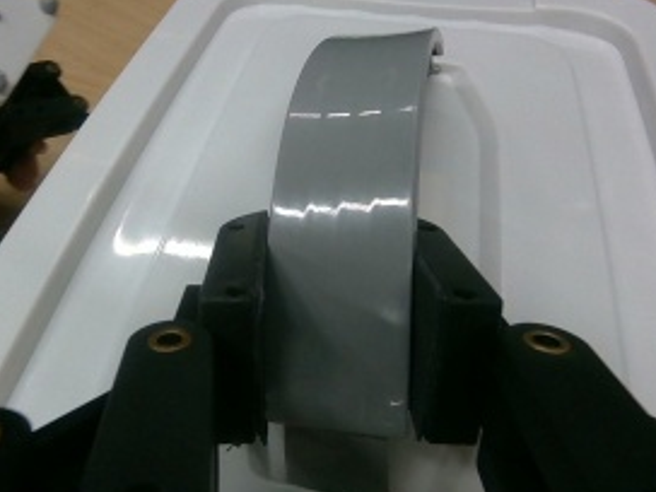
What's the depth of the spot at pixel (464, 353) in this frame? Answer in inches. Approximately 3.0 in.
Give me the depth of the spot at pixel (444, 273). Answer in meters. Its depth is about 0.080 m.
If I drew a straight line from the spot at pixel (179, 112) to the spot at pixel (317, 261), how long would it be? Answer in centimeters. approx 10.9 cm
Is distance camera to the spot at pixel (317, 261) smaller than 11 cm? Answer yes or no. yes
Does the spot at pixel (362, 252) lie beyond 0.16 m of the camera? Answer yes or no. no
